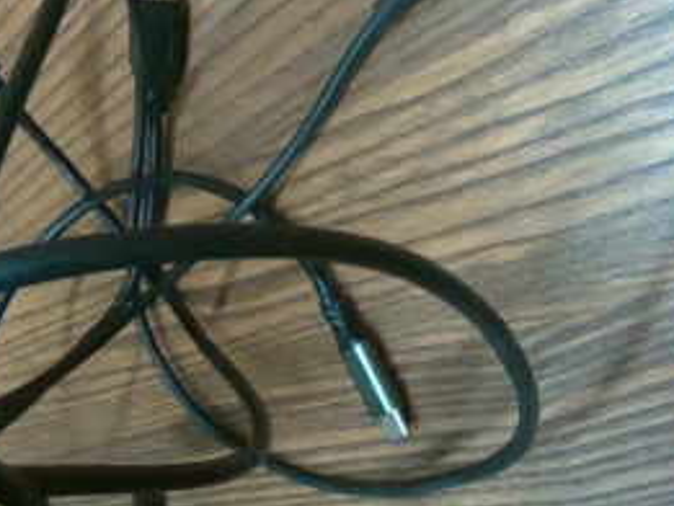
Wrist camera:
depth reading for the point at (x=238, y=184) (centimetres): 26.0
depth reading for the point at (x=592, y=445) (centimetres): 20.3
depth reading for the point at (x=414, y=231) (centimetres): 22.7
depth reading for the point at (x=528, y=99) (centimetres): 20.6
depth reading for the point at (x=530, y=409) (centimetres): 21.0
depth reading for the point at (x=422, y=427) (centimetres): 22.9
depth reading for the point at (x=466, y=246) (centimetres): 21.9
